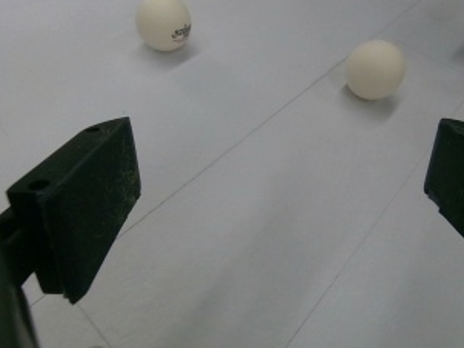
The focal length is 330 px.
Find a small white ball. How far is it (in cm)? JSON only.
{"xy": [375, 65], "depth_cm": 21.6}
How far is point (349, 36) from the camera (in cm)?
29.5
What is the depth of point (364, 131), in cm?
22.5
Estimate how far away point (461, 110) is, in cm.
24.9
